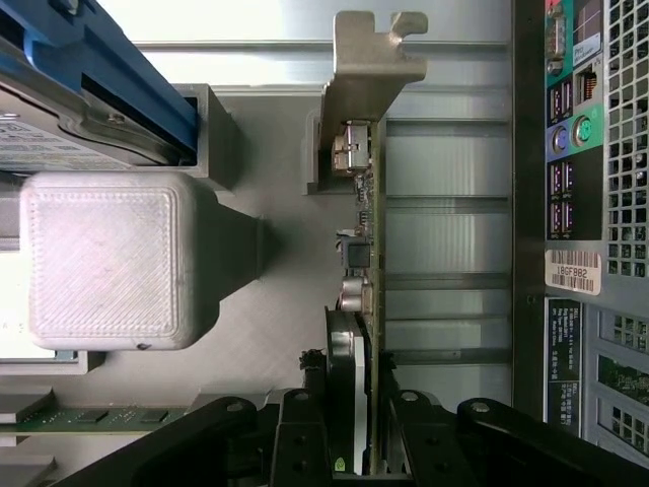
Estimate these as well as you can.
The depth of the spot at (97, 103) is 0.098m.
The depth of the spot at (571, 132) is 0.171m.
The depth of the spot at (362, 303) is 0.142m.
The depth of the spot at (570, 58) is 0.170m.
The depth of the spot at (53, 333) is 0.061m.
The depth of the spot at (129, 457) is 0.079m.
